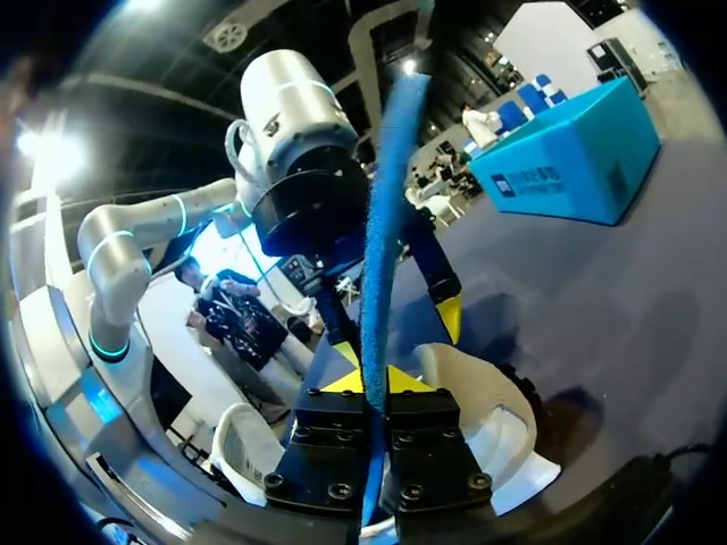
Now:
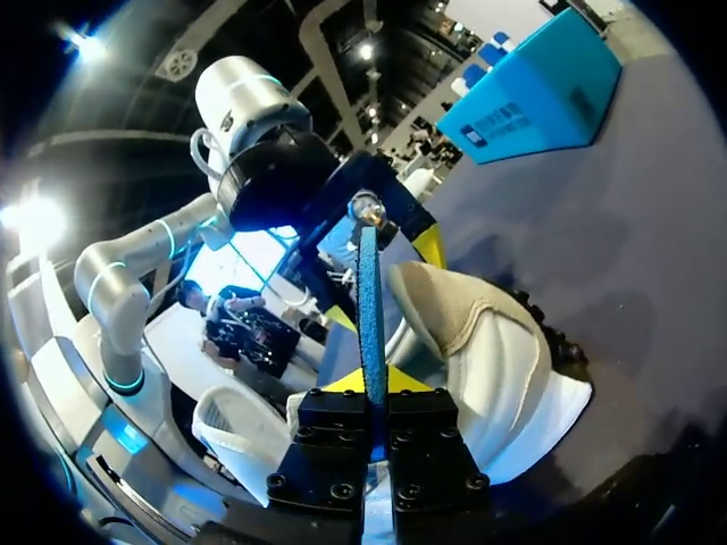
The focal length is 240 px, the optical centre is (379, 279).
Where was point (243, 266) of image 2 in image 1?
[245, 253]
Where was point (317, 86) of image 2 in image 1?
[354, 90]
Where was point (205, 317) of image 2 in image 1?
[197, 294]
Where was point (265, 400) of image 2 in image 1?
[239, 389]
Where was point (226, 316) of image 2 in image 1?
[219, 298]
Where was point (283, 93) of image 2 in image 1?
[335, 110]
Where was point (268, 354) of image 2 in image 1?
[253, 345]
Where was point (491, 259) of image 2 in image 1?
[498, 319]
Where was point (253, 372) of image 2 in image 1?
[233, 359]
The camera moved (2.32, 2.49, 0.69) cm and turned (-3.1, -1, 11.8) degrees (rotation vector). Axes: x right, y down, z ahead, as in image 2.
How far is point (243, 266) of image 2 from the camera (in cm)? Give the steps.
In image 1: (245, 253)
Lens distortion: too large to triangulate
Depth by eye ≈ 166.6 cm
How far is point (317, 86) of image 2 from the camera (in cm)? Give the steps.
In image 1: (354, 90)
Lens distortion: too large to triangulate
Depth by eye ≈ 465.6 cm
